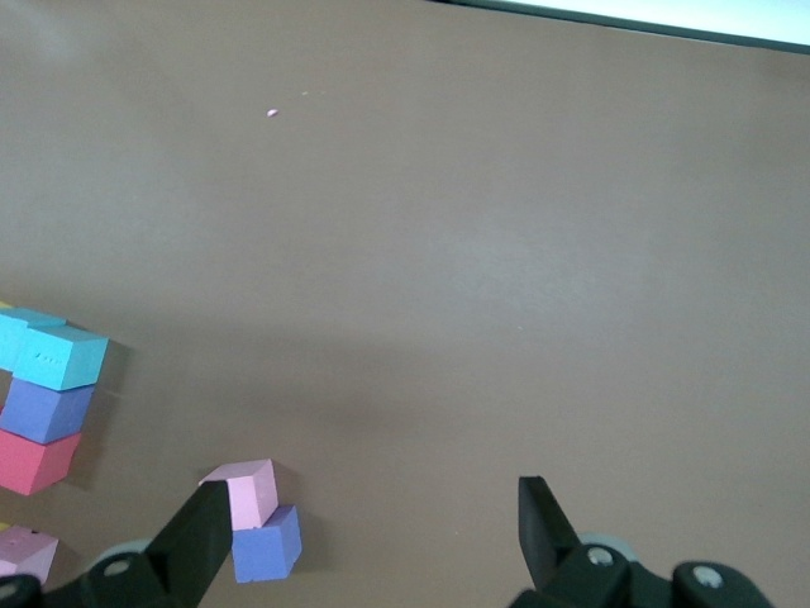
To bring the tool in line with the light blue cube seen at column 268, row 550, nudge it left.
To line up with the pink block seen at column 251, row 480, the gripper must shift left.
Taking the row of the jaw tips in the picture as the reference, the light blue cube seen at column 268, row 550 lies below it.
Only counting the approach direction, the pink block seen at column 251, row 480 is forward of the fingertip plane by 14.0 inches.
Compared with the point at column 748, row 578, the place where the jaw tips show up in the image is higher.
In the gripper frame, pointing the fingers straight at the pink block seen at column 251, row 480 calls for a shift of 6.2 inches to the left and 6.9 inches down.
